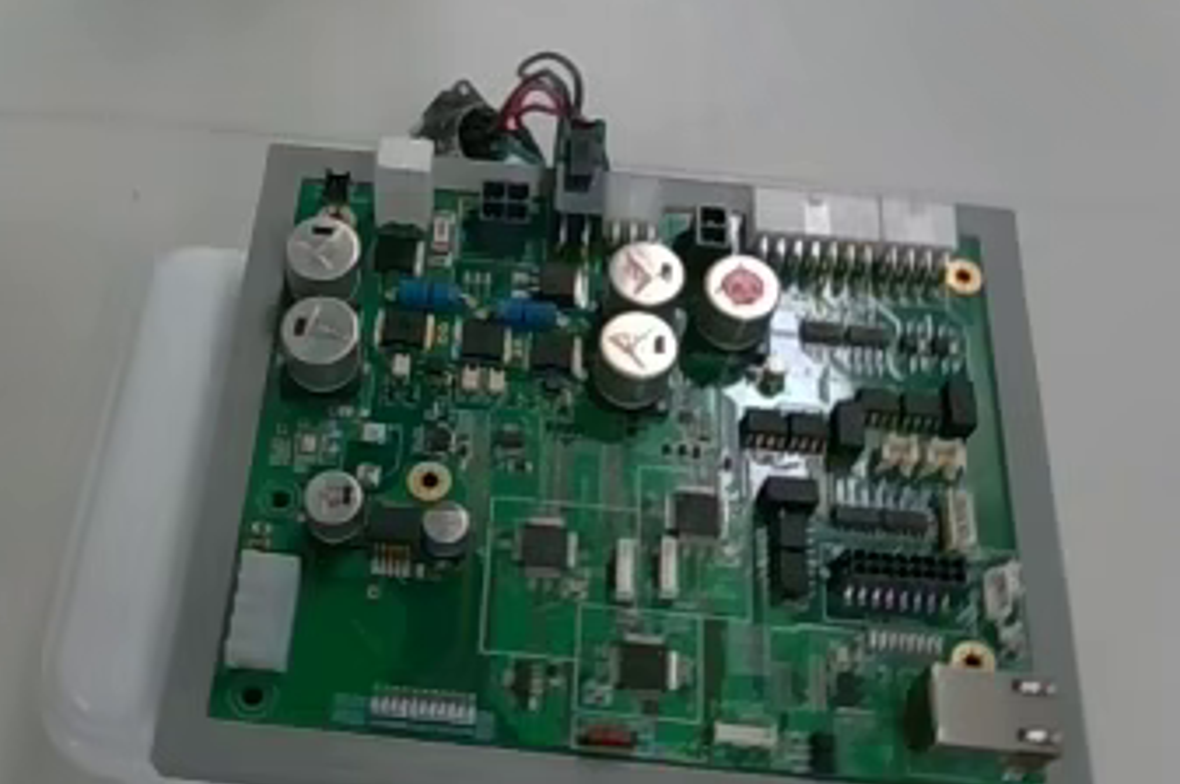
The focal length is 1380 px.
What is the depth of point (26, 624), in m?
0.440
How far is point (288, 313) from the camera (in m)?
0.312
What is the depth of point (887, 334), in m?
0.327
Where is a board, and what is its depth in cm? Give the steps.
Location: (600, 582)
Opposite edges: (254, 450), (1014, 519)
Size in pixels = √((1014 − 254)² + (519 − 450)²) = 763 px
True size ≈ 17.0 cm
Distance from the camera = focal length × true size / size in pixels = 1380 × 17.0 / 763 = 30.7 cm
